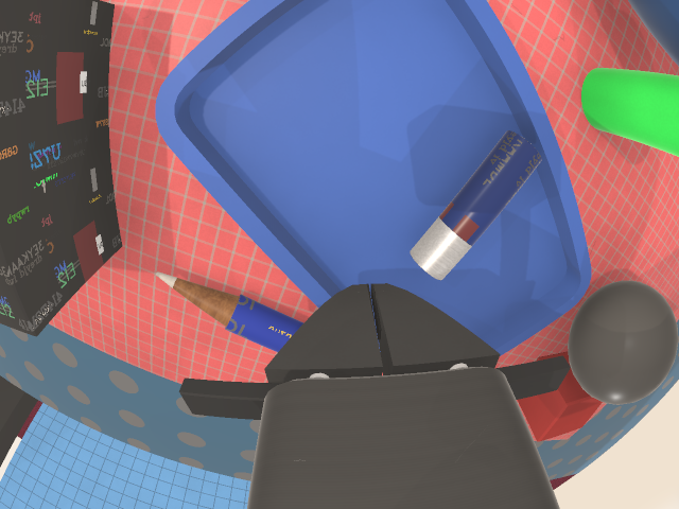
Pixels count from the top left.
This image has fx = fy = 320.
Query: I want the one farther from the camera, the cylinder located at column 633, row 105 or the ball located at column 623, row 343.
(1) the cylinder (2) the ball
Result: (2) the ball
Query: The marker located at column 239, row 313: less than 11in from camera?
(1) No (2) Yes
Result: (2) Yes
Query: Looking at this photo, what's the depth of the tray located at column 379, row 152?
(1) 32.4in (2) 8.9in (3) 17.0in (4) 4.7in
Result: (4) 4.7in
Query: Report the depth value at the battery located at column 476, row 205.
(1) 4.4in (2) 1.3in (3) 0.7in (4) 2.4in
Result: (1) 4.4in
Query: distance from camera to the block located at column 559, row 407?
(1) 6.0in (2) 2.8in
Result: (1) 6.0in
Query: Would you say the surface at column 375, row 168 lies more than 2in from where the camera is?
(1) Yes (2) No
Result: (1) Yes
